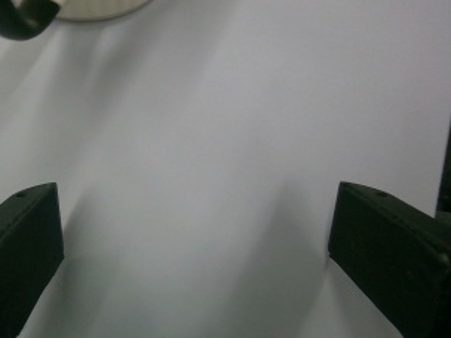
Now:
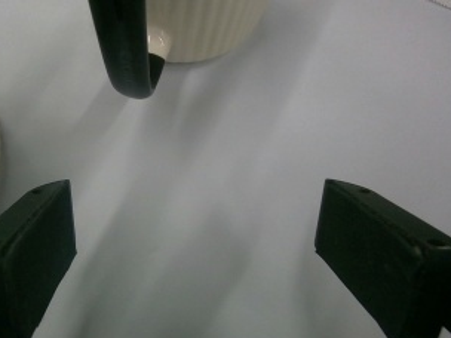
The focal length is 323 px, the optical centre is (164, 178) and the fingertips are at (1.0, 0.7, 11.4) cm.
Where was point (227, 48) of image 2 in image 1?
[141, 0]
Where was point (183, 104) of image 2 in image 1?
[96, 63]
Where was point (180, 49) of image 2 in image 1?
[85, 3]
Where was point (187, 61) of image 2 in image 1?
[97, 16]
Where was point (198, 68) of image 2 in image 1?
[114, 25]
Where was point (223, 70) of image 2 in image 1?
[143, 24]
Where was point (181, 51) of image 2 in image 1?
[86, 4]
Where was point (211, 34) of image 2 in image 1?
out of view
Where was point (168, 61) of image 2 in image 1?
[71, 15]
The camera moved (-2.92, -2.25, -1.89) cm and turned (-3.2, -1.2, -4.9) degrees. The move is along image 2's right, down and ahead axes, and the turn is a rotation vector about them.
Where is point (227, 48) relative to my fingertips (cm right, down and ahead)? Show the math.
Match in image 1: (141, 0)
Lens distortion: small
Corrected for the turn = (141, 0) rotated by (3.2, 1.2, 4.9) degrees = (164, -25)
Parallax in y = -25 - 48 = -73 px
Pixels from centre = -25 - 178 = -203 px
Depth = (focal length * move down - pixels from centre * move ahead) / parallax = (323 * (-2.25) - (-203) * (-1.89)) / (-73) = (-726.75 - 383.67) / (-73) = -1110.42 / (-73) = 15.2 cm
Right of the camera = (x - centre x) * depth / focal length = (227 - 164) * 15.2 / 323 = 3.0 cm
Down from the camera = (y - centre y) * depth / focal length = (48 - 178) * 15.2 / 323 = -6.1 cm
From the fingertips = (right, down, depth) - fingertips = (3.0, -6.1, 15.2) - (1.0, 0.7, 11.4) = (2.0, -6.8, 3.8) cm
Between the fingers? no
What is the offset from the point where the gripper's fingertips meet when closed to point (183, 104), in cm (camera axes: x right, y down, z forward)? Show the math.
Match in image 1: (96, 63)
Lens distortion: small
Corrected for the turn = (96, 63) rotated by (3.2, 1.2, 4.9) degrees = (113, 38)
Parallax in x = 113 - 183 = -70 px
Pixels from centre = 113 - 164 = -51 px
Depth = (focal length * move right - pixels from centre * move ahead) / parallax = (323 * (-2.92) - (-51) * (-1.89)) / (-70) = (-943.16 - 96.39) / (-70) = -1039.55 / (-70) = 14.9 cm
Right of the camera = (x - centre x) * depth / focal length = (183 - 164) * 14.9 / 323 = 0.9 cm
Down from the camera = (y - centre y) * depth / focal length = (104 - 178) * 14.9 / 323 = -3.4 cm
From the fingertips = (right, down, depth) - fingertips = (0.9, -3.4, 14.9) - (1.0, 0.7, 11.4) = (-0.1, -4.1, 3.5) cm
Between the fingers? no
